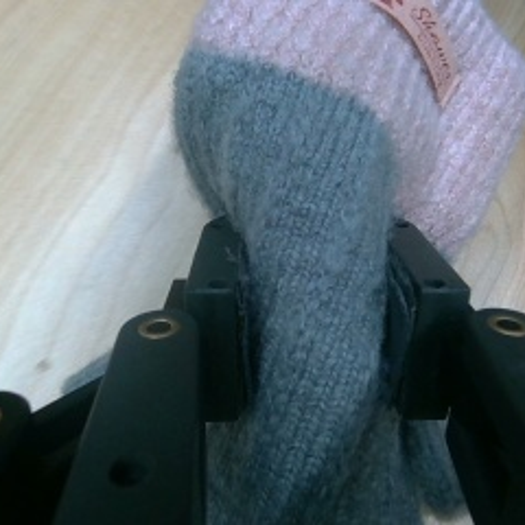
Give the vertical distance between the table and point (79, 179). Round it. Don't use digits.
zero centimetres
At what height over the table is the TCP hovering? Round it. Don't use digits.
six centimetres
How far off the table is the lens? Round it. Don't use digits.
sixteen centimetres
